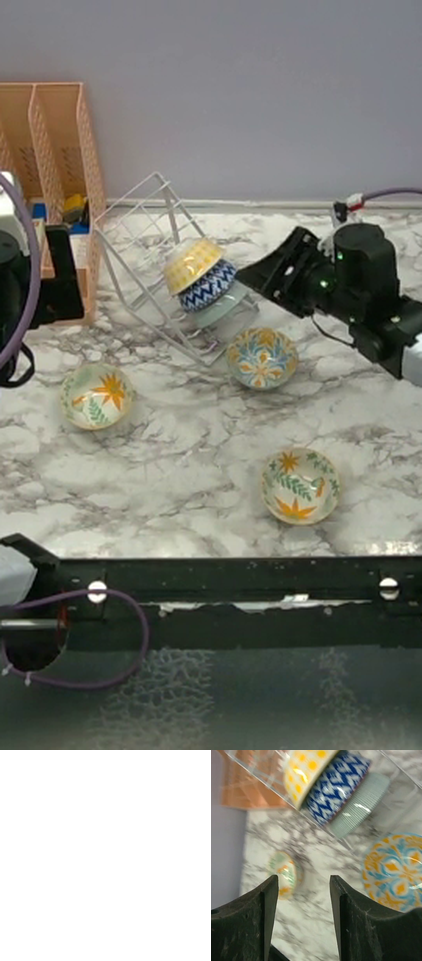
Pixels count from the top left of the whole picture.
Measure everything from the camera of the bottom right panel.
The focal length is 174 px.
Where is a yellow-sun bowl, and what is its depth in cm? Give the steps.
Location: (304, 770)
Endpoints: (287, 758), (316, 778)
Size in the image = sqrt((316 - 287)^2 + (778 - 758)^2) = 35 px
Real size: about 4.3 cm
Depth = focal length * real size / size in the image = 174 * 4.3 / 35 = 21.4 cm
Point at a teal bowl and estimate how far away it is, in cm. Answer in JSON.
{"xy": [359, 804], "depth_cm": 21.4}
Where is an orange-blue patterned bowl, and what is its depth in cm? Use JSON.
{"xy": [405, 871], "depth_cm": 28.5}
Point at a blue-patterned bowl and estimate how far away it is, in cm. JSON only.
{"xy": [335, 787], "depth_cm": 20.4}
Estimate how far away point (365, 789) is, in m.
0.211
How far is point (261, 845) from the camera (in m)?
0.599
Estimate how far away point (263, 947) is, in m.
0.098
